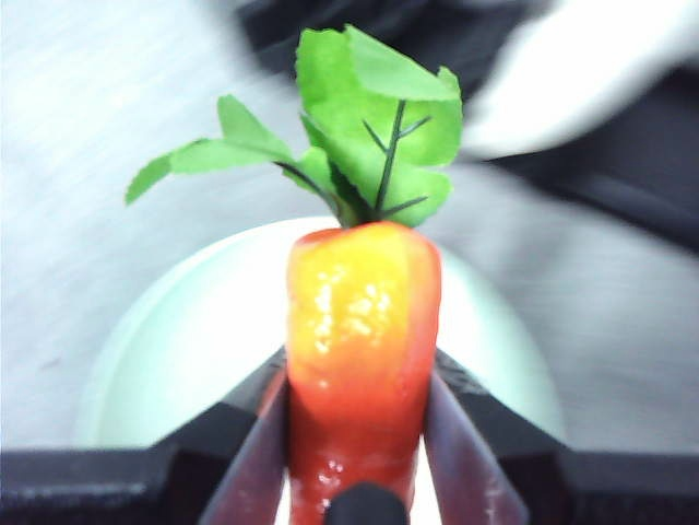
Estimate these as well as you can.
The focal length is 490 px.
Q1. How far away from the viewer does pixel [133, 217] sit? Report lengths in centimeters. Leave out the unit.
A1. 31.1

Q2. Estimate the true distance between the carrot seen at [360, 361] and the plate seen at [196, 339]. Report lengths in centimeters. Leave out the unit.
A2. 18.9

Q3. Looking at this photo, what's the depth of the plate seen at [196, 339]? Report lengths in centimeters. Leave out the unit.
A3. 26.6

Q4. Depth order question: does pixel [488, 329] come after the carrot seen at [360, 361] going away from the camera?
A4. yep

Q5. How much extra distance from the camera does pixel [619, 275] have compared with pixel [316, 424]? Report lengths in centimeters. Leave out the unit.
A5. 14.2

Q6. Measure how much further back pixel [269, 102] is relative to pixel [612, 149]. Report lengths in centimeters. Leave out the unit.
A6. 7.1

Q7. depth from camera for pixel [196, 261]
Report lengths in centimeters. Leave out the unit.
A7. 28.9

